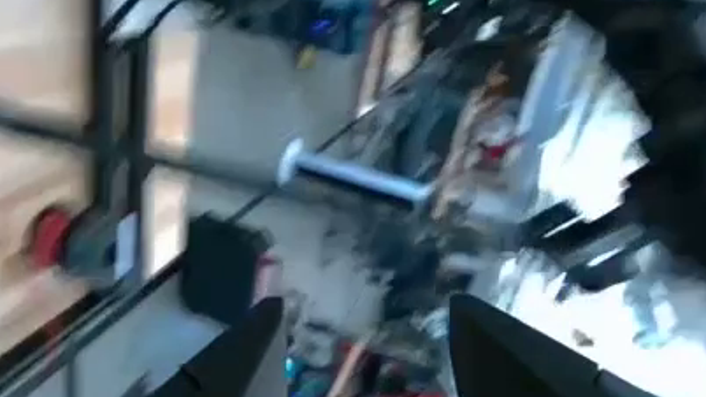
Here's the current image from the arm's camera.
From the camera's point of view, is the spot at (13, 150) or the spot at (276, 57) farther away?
The spot at (276, 57).
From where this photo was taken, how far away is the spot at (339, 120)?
465 centimeters.
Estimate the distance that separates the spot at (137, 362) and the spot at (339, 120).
269 centimeters.
